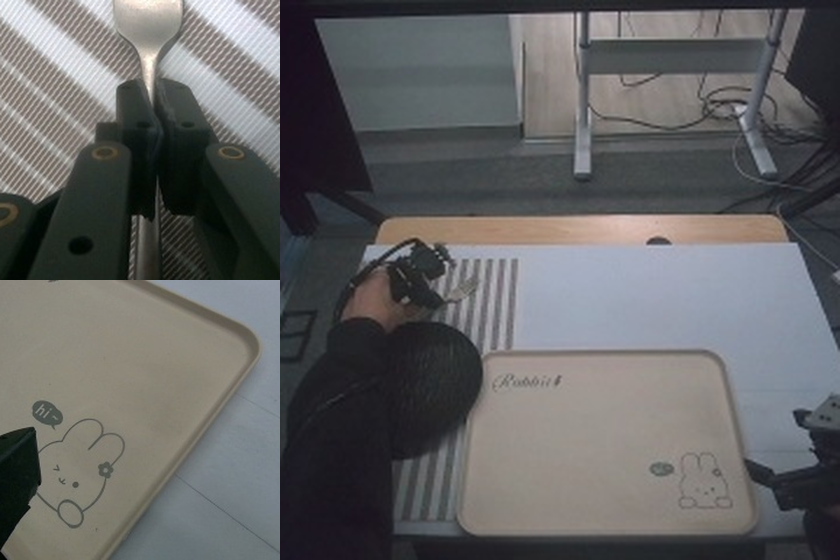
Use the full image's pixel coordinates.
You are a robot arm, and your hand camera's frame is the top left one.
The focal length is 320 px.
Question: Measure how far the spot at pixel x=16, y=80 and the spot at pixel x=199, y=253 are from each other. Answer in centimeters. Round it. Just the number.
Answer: 9

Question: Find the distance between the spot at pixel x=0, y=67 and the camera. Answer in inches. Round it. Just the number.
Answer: 5

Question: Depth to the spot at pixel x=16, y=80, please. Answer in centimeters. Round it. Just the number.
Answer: 12

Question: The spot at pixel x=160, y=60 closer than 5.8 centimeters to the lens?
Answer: No.

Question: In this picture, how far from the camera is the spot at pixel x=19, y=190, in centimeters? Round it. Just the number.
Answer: 12

